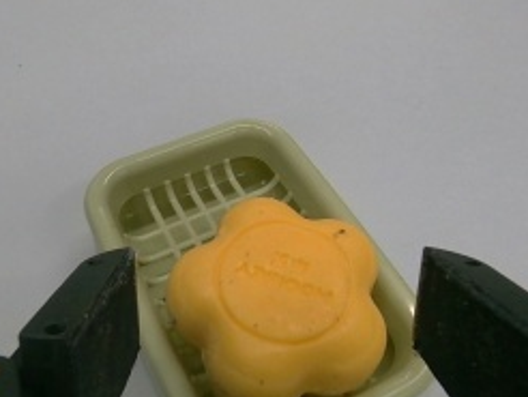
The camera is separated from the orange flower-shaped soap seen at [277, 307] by 13 centimeters.
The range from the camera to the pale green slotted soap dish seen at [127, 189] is 18 centimeters.
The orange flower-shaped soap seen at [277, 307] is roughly 6 centimeters across.
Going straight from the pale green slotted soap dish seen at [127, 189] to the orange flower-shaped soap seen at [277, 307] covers 8 centimeters.
